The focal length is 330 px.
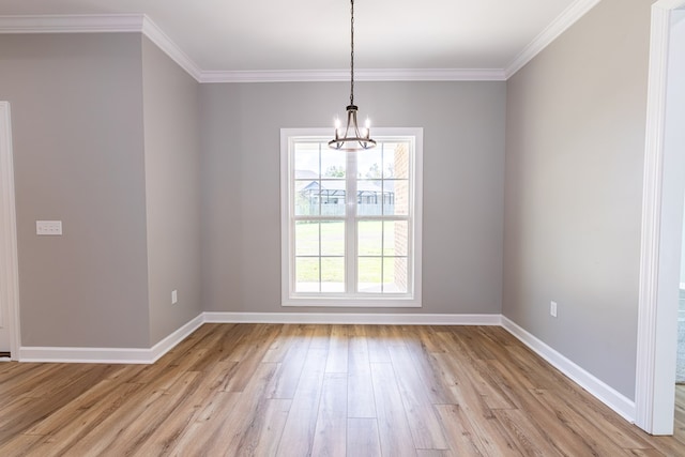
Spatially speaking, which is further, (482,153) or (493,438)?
(482,153)

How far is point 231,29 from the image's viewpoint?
2920 millimetres

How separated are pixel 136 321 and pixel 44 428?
96 centimetres

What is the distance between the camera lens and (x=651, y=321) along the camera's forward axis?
195cm

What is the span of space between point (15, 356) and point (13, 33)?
278 centimetres

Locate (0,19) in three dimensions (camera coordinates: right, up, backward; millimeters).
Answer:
(-2846, 1737, -2768)

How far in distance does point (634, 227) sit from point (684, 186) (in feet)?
1.05

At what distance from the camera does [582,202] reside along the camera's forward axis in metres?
2.55

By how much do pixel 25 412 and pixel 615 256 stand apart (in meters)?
4.05

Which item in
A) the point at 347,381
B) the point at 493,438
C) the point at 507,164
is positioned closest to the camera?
the point at 493,438

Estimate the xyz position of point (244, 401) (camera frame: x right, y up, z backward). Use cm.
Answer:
(-68, -120, -231)

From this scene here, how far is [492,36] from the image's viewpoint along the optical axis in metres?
3.06

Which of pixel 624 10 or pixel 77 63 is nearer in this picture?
pixel 624 10

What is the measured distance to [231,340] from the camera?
11.2 ft

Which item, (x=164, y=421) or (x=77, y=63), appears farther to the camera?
(x=77, y=63)

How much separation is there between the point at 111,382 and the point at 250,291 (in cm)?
161

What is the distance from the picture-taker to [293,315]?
396 cm

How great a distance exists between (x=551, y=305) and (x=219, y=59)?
4.03 m

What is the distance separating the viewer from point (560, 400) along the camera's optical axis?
2336 mm

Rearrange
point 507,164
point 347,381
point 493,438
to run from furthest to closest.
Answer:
point 507,164 → point 347,381 → point 493,438

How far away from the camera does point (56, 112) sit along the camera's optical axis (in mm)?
2818

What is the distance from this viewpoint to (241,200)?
3.90 m

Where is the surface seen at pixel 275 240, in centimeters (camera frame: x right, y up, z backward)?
(-79, -14, -393)
